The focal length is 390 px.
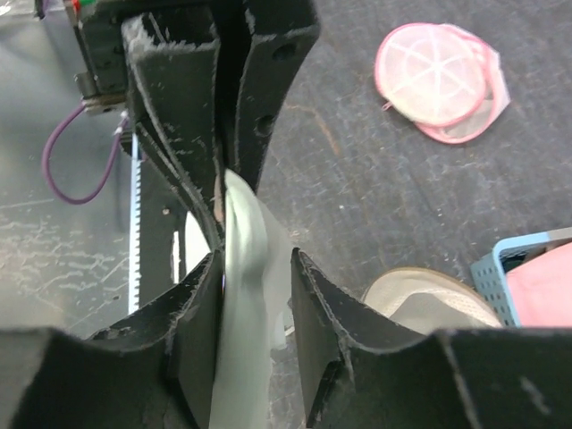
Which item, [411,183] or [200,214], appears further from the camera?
[411,183]

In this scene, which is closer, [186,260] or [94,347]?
[94,347]

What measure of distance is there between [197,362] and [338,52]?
598 mm

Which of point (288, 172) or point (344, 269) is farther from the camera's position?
point (288, 172)

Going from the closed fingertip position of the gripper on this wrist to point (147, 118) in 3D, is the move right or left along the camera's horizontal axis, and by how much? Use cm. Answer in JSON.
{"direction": "left", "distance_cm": 4.4}

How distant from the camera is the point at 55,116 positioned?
575 millimetres

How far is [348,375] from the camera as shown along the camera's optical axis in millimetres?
64

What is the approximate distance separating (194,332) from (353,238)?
447 millimetres

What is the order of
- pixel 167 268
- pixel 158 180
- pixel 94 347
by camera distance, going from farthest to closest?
pixel 158 180 > pixel 167 268 > pixel 94 347

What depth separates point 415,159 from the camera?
55.8 cm

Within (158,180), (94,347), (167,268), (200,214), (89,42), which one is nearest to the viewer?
(94,347)

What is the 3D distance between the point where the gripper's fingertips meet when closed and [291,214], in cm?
38.7

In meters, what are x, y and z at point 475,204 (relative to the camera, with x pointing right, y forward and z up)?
(0.256, 0.540, 0.014)

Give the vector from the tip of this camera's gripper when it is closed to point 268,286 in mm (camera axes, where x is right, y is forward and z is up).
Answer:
(4, 3, -11)

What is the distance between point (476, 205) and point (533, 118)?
16.3 centimetres

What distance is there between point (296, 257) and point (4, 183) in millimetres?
586

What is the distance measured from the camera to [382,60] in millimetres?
549

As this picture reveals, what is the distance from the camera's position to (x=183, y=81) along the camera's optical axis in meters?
0.10

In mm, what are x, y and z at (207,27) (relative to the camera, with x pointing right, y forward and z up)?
(-20, 95, 47)

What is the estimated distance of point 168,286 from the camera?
50.2 cm

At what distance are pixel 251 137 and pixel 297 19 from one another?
45mm

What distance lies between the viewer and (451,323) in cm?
49.2

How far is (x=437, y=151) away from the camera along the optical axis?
0.56 meters

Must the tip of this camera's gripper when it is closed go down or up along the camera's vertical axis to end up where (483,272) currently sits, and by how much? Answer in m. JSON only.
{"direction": "down", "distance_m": 0.052}

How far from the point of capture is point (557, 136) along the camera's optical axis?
569mm

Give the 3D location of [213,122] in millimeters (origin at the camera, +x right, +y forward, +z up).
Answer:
(-24, 126, 30)

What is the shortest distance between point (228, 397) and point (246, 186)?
0.07m
